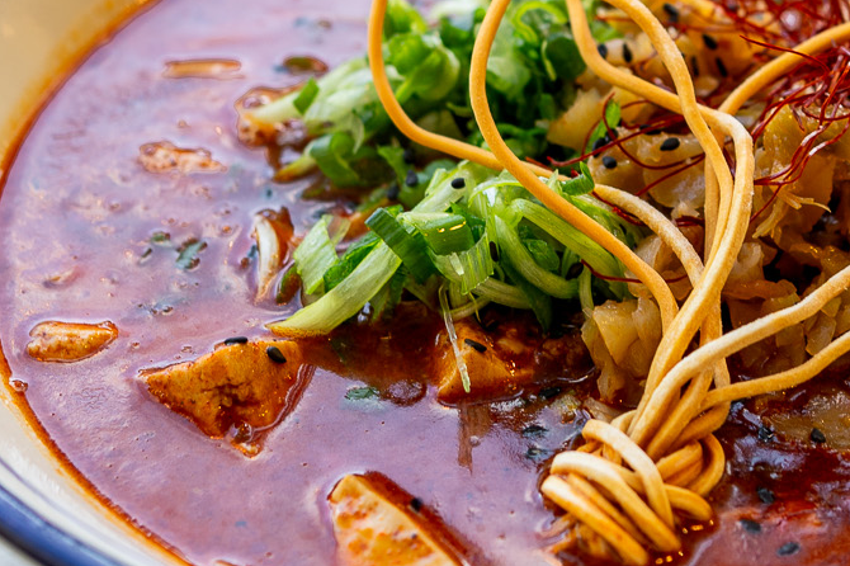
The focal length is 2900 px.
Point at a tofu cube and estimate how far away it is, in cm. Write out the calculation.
Location: (231, 388)
Edges: (154, 394), (305, 381)
Size in pixels = sqrt((305 - 154)^2 + (394 - 381)^2) = 152 px
Physical size: about 2.1 cm
Distance from the camera = focal length * physical size / size in pixels = 2900 * 2.1 / 152 = 40.1 cm
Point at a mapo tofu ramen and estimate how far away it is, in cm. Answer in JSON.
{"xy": [551, 349], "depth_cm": 40.9}
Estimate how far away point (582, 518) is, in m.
0.371
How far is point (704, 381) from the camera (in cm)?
38.1
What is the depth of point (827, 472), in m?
0.390
